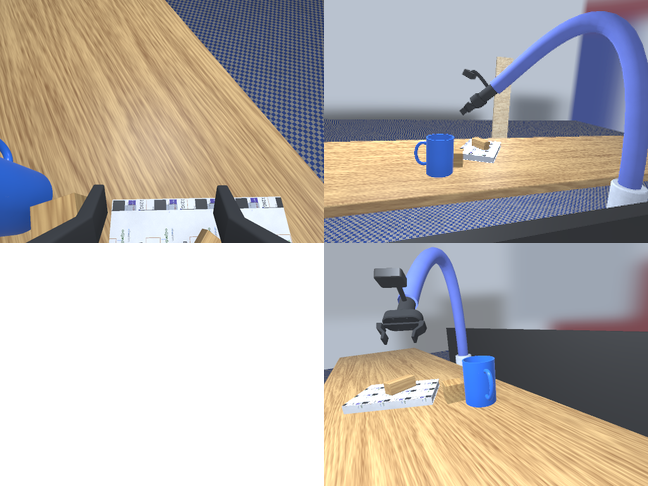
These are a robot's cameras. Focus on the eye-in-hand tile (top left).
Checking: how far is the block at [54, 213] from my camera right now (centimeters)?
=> 23.0 cm
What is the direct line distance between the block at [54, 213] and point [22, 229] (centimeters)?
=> 5.7 cm
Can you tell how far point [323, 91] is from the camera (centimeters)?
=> 113.6 cm
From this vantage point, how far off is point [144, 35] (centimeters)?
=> 42.1 cm
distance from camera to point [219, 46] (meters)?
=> 1.270 m
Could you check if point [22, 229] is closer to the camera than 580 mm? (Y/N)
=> Y
